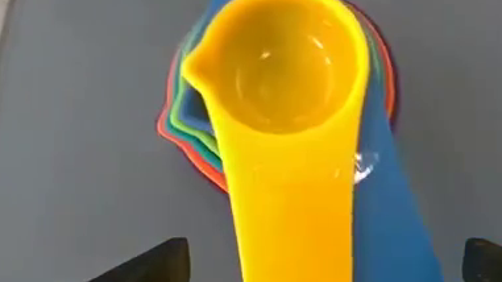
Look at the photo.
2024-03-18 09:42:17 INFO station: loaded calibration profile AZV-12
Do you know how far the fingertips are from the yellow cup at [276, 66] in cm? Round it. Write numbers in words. Six centimetres.
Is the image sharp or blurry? Slightly blurry
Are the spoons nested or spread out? Nested in a stack
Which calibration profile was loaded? The calibration profile loaded was AZV-12.
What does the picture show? A stack of colourful plastic measuring spoons, with a yellow one on top, lies on a grey surface between two dark gripper tips.
